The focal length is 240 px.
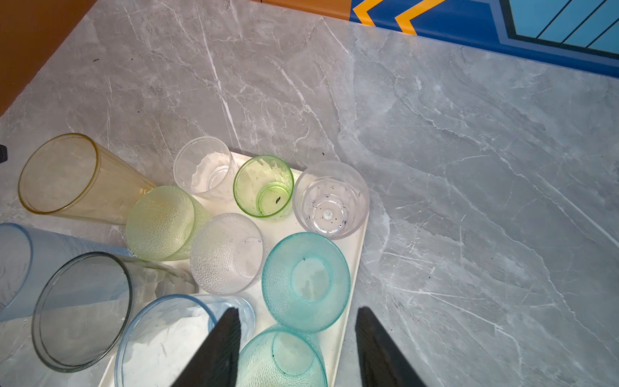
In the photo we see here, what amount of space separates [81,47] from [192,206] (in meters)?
0.513

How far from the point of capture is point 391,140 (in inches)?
14.90

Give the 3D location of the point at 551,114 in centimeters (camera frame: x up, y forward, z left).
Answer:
(11.7, 37.9, -37.8)

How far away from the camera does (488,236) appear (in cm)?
33.1

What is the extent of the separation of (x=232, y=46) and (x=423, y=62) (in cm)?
36.0

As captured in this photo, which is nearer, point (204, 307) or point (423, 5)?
point (204, 307)

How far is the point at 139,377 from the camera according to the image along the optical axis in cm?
19.0

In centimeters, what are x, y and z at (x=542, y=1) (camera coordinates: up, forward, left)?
(27.3, 36.1, -35.3)

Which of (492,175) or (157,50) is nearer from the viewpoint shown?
(492,175)

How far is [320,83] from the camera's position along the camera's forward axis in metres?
0.416

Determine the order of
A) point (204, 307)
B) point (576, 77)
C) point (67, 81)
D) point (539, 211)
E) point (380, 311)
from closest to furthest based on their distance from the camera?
point (204, 307)
point (380, 311)
point (539, 211)
point (576, 77)
point (67, 81)

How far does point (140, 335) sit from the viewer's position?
0.192 metres

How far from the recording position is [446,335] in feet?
0.983

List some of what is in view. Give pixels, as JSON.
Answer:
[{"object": "green glass", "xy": [263, 185]}]

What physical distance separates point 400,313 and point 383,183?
0.163 metres

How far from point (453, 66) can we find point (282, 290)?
0.448m

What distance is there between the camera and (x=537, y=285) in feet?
1.023

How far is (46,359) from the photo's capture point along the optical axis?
180 millimetres
